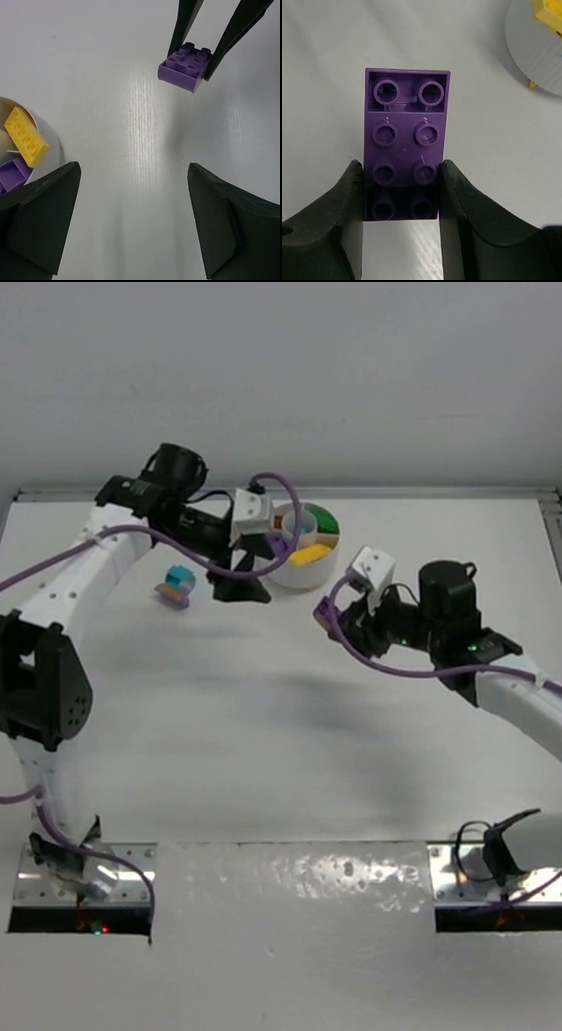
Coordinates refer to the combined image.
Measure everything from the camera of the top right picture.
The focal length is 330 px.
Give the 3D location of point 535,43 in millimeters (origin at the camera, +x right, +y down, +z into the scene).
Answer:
(101, -86, 297)

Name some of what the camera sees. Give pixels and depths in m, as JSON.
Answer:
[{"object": "purple brick", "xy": [406, 125], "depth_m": 0.131}, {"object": "white dish", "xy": [556, 75], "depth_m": 0.309}]

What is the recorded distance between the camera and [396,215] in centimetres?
14.3

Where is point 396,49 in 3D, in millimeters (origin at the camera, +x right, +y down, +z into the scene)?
(-28, -99, 358)

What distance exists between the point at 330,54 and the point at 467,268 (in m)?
0.314

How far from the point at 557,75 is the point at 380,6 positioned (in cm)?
20.5

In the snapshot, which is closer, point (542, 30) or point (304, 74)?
point (542, 30)

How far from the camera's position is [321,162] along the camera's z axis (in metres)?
0.318

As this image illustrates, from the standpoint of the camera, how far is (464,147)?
1.100ft

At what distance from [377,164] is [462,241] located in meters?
0.055

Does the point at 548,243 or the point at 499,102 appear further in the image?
the point at 499,102

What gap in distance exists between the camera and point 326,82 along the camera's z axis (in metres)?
0.340

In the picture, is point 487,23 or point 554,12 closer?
point 554,12

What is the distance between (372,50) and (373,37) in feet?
0.057

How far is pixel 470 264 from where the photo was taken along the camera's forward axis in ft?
0.257

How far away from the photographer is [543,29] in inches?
10.87

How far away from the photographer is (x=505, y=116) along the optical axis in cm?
34.9

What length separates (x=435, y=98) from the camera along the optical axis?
13.1 centimetres
